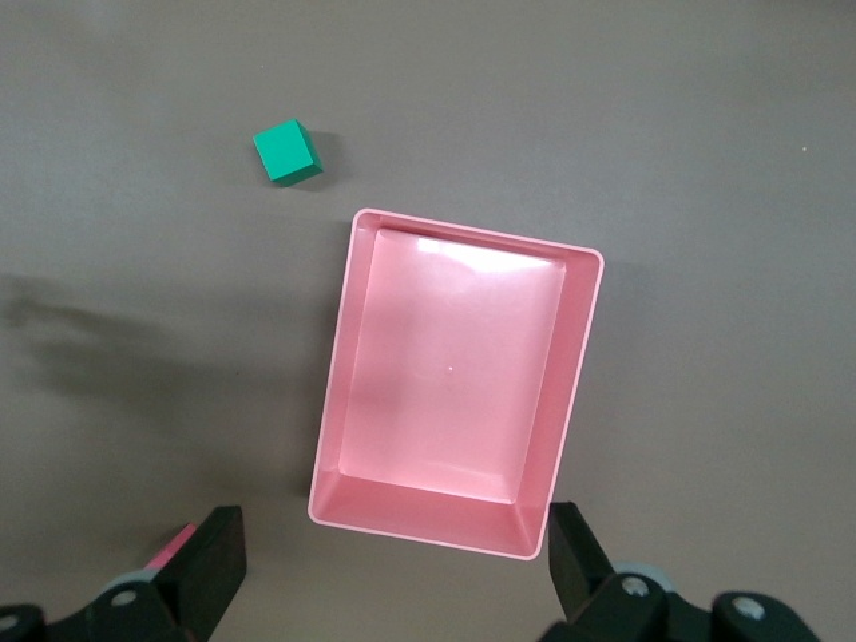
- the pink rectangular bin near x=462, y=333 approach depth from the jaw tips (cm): 44.0
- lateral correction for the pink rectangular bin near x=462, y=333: right
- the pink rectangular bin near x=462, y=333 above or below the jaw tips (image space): above
